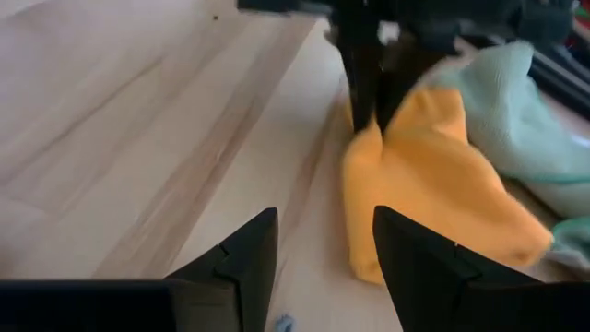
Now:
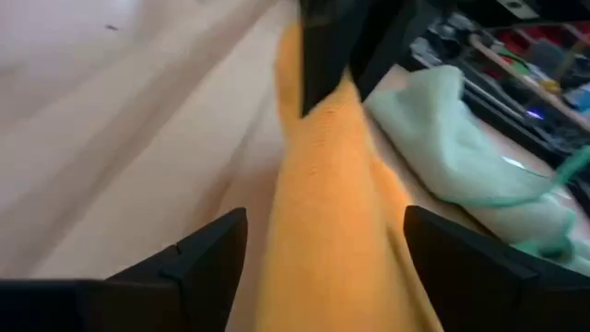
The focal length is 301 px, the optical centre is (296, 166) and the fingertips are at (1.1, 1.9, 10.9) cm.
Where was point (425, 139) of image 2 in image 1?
[489, 116]
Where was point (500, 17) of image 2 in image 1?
out of view
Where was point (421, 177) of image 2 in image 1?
[486, 153]
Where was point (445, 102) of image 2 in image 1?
[513, 79]
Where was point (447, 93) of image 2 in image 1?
[515, 70]
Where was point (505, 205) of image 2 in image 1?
[567, 182]
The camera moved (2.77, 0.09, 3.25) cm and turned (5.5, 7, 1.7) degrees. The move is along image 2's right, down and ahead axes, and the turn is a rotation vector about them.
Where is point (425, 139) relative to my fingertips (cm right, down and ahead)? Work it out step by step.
Match in image 1: (489, 116)
Lens distortion: small, but the point shifts too little to triangulate reliably
Depth by eye ≈ 25.2 cm
Right of the camera = (x − centre x) × depth / focal length = (425 − 296) × 25.2 / 301 = 10.8 cm
Down from the camera = (y − centre y) × depth / focal length = (139 − 166) × 25.2 / 301 = -2.3 cm
Offset = (right, down, depth) − fingertips = (10.8, -2.3, 25.2) − (1.1, 1.9, 10.9) = (9.7, -4.2, 14.3) cm
Between the fingers? no
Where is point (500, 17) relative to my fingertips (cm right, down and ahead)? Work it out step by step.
Match in image 1: out of view, so can't triangulate
Depth by eye ≈ 15.4 cm
Right of the camera ≈ 10.6 cm
Down from the camera ≈ -7.8 cm
Offset = (right, down, depth) − fingertips = (10.6, -7.8, 15.4) − (1.1, 1.9, 10.9) = (9.5, -9.7, 4.5) cm
Between the fingers? no
